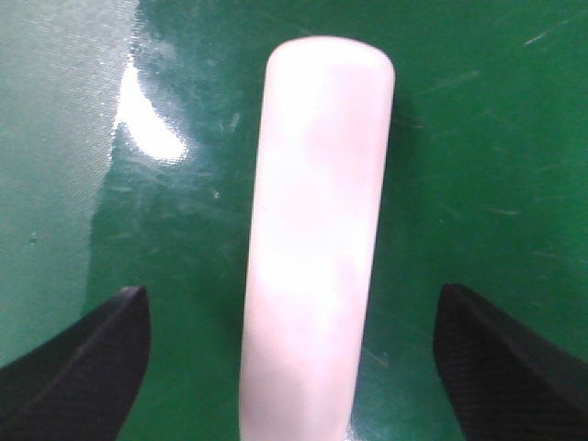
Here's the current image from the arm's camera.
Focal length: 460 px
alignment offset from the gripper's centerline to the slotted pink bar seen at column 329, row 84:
1 cm right / 6 cm up.
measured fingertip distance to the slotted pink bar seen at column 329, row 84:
7 cm.
